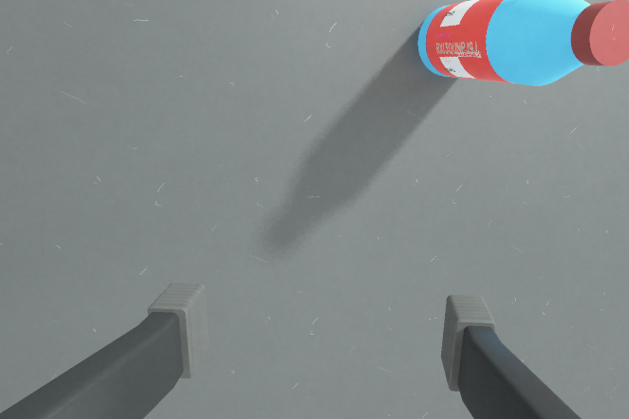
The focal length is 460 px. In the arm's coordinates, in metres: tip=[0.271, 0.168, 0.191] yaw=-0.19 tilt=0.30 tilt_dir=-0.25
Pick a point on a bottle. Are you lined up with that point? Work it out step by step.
Bottle: pixel (527, 36)
Where the gripper would land: (261, 155)
Offset right in the picture ≈ 0.135 m
Offset up in the picture ≈ 0.091 m
Picture right, in the arm's axes = (cos(yaw), sin(yaw)) = (cos(-0.19), sin(-0.19)) = (0.982, -0.189)
Picture up, in the arm's axes = (-sin(yaw), cos(yaw)) = (0.189, 0.982)
Move = offset right · picture right + offset up · picture up = 0.135 · (0.982, -0.189) + 0.091 · (0.189, 0.982) = (0.150, 0.064) m
New position = tip + move = (0.271, 0.168) + (0.150, 0.064) = (0.421, 0.232) m
Distance to move = √(0.150² + 0.064²) = 0.163 m
Lined up (within 0.02 m)? 0.163 ≥ 0.02, so no
